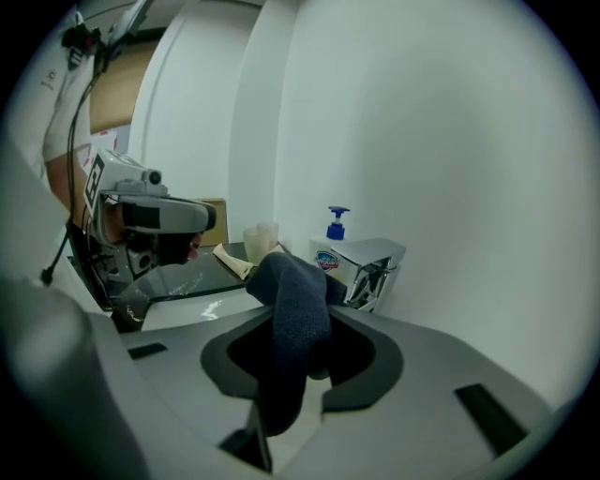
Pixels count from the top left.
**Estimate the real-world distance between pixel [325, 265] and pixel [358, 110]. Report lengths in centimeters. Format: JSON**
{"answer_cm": 31.7}

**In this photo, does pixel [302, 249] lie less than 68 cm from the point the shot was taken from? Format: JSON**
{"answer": true}

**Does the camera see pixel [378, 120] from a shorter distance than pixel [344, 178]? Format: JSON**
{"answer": true}

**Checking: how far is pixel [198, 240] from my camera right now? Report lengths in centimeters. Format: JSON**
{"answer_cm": 15.1}

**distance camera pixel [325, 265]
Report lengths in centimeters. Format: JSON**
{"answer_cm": 23.7}

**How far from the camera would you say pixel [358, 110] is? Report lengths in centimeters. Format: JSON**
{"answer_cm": 21.8}

